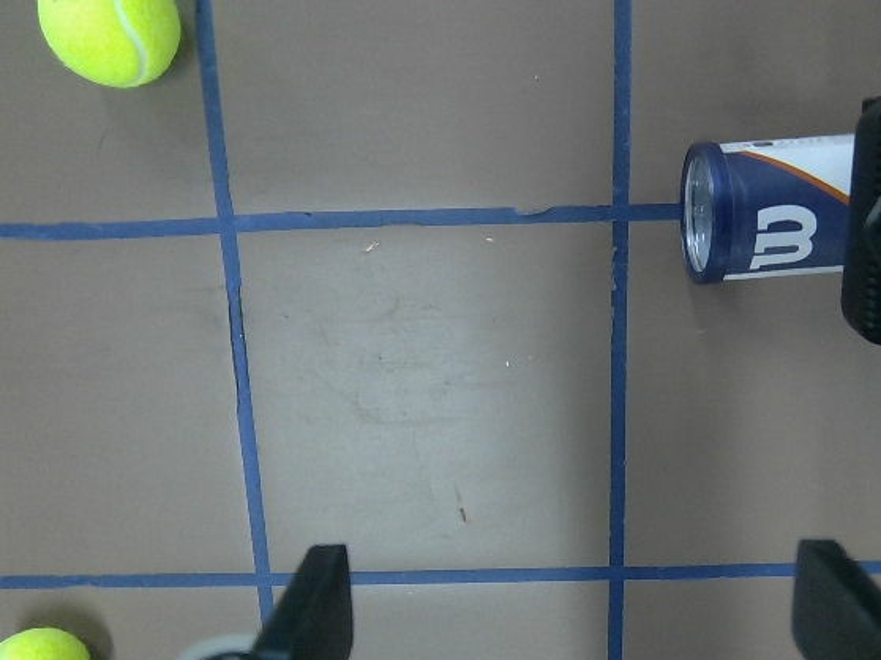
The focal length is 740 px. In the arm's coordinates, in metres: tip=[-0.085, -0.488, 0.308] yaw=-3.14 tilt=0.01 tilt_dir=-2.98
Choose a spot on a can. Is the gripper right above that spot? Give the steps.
Can: pixel (766, 204)
Spot straight below the gripper: (543, 337)
Offset right in the picture ~ 0.110 m
Offset up in the picture ~ 0.078 m
Picture right, in the arm's axes = (cos(yaw), sin(yaw)) = (cos(-3.14), sin(-3.14)) = (-1.000, -0.002)
Picture up, in the arm's axes = (-sin(yaw), cos(yaw)) = (0.002, -1.000)
Move = offset right * picture right + offset up * picture up = 0.110 * (-1.000, -0.002) + 0.078 * (0.002, -1.000) = (-0.110, -0.078) m
New position = tip + move = (-0.085, -0.488) + (-0.110, -0.078) = (-0.195, -0.566) m
Length of the move = sqrt((-0.110)**2 + (-0.078)**2) = 0.135 m
Lined up (within 0.02 m)? 0.135 >= 0.02, so no
